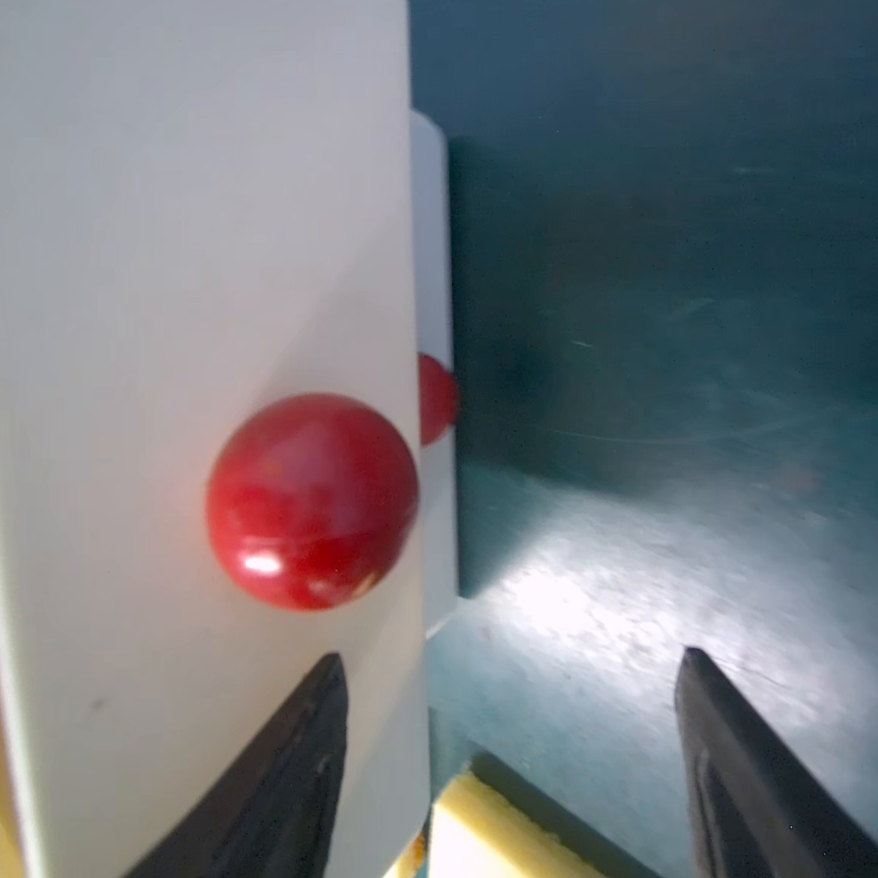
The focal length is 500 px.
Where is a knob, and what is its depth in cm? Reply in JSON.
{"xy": [313, 500], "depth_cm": 9.2}
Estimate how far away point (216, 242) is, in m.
0.092
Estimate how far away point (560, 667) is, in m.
0.192
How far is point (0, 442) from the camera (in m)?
0.074
